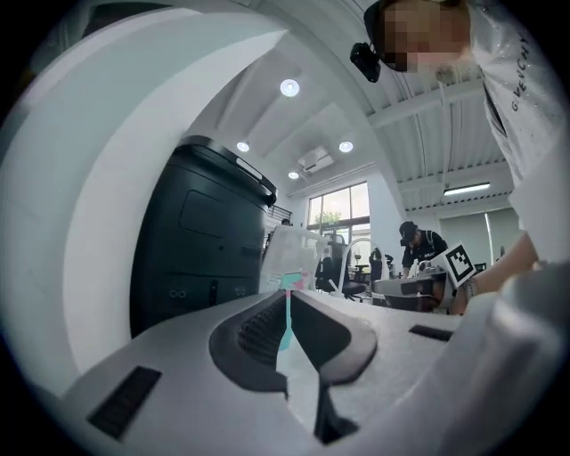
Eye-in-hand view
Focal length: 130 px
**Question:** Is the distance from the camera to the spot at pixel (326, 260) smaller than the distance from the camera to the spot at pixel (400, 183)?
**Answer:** Yes.

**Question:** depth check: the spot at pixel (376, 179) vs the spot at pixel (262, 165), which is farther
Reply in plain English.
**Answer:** The spot at pixel (262, 165), I'd say.

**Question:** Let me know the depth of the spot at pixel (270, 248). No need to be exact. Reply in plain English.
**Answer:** The spot at pixel (270, 248) sits about 0.8 metres away.

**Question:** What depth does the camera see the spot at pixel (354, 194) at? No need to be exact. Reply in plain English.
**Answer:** Roughly 5.3 metres from the viewpoint.

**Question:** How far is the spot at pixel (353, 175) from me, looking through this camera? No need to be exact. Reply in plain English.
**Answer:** 5.1 metres from the camera.

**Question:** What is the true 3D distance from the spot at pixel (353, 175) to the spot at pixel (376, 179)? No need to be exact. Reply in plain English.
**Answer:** Approximately 1.0 metres.

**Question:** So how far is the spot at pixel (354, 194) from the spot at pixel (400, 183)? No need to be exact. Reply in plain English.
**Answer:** It comes to 3.0 metres.

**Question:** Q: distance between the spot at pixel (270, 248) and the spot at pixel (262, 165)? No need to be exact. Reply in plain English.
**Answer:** Straight line: 6.1 metres.

